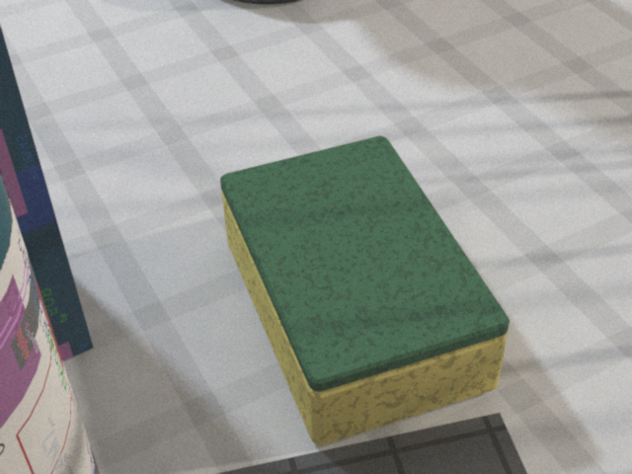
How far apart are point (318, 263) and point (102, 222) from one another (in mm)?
115

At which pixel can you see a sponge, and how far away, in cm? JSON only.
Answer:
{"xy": [360, 288], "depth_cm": 31.8}

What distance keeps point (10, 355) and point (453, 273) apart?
179mm

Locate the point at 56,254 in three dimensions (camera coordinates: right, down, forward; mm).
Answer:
(-84, 6, 311)

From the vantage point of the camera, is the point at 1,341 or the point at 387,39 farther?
the point at 387,39

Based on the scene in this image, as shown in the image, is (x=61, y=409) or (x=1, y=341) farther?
(x=61, y=409)

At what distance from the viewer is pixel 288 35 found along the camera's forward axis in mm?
495

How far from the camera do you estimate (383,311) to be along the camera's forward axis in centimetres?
31.0

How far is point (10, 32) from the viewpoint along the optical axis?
1.650 ft

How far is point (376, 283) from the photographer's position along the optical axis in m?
0.319

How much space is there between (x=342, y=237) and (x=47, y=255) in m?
0.099

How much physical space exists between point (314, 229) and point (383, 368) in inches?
2.50

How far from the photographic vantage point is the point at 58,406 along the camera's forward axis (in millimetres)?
201

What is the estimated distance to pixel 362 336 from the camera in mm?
303

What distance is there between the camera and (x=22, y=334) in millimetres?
178

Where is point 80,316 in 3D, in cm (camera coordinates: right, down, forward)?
(-8.2, 2.8, 33.4)

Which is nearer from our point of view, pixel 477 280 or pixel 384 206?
pixel 477 280

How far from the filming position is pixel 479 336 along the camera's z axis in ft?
0.997
